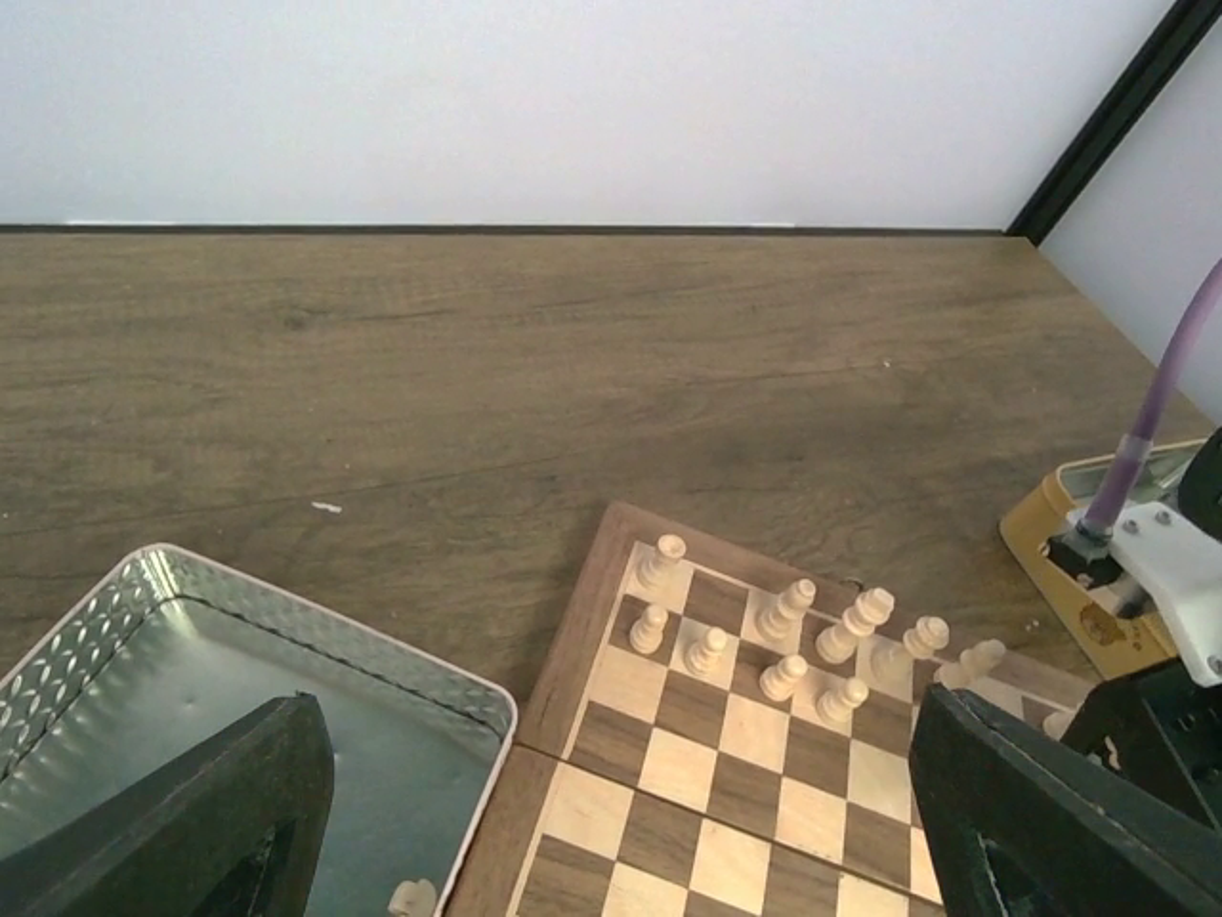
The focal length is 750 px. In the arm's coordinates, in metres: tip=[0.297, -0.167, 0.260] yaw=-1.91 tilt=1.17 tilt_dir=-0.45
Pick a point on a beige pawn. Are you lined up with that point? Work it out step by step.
Beige pawn: at (871, 606)
Going straight down, the gripper lands: below the picture
Gap right in the picture ≈ 0.160 m
Gap up in the picture ≈ 0.140 m
Picture right, in the arm's axes = (cos(yaw), sin(yaw)) = (cos(-1.91), sin(-1.91)) = (-0.333, -0.943)
Picture up, in the arm's axes = (-sin(yaw), cos(yaw)) = (0.943, -0.333)
Move = gap right × picture right + gap up × picture up = 0.160 × (-0.333, -0.943) + 0.140 × (0.943, -0.333) = (0.079, -0.198) m
Target = tip + move = (0.297, -0.167) + (0.079, -0.198) = (0.376, -0.365) m
Distance to move = √(0.079² + (-0.198)²) = 0.213 m
Lined up (within 0.02 m)? 0.213 ≥ 0.02, so no
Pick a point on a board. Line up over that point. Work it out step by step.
Board: at (694, 749)
Going straight down, the gripper lands: below the picture
Gap right in the picture ≈ 0.086 m
Gap up in the picture ≈ 0.087 m
Picture right, in the arm's axes = (cos(yaw), sin(yaw)) = (cos(-1.91), sin(-1.91)) = (-0.333, -0.943)
Picture up, in the arm's axes = (-sin(yaw), cos(yaw)) = (0.943, -0.333)
Move = gap right × picture right + gap up × picture up = 0.086 × (-0.333, -0.943) + 0.087 × (0.943, -0.333) = (0.053, -0.110) m
Target = tip + move = (0.297, -0.167) + (0.053, -0.110) = (0.350, -0.277) m
Distance to move = √(0.053² + (-0.110)²) = 0.122 m
Lined up before the move (within 0.02 m)? 0.122 ≥ 0.02, so no
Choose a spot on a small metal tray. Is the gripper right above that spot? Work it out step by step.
Small metal tray: at (180, 640)
Going straight down, the gripper lands: below the picture
Gap right in the picture ≈ -0.141 m
Gap up in the picture ≈ 0.122 m
Picture right, in the arm's axes = (cos(yaw), sin(yaw)) = (cos(-1.91), sin(-1.91)) = (-0.333, -0.943)
Picture up, in the arm's axes = (-sin(yaw), cos(yaw)) = (0.943, -0.333)
Move = gap right × picture right + gap up × picture up = -0.141 × (-0.333, -0.943) + 0.122 × (0.943, -0.333) = (0.162, 0.092) m
Target = tip + move = (0.297, -0.167) + (0.162, 0.092) = (0.459, -0.075) m
Distance to move = √(0.162² + 0.092²) = 0.186 m
Lined up (within 0.02 m)? 0.186 ≥ 0.02, so no
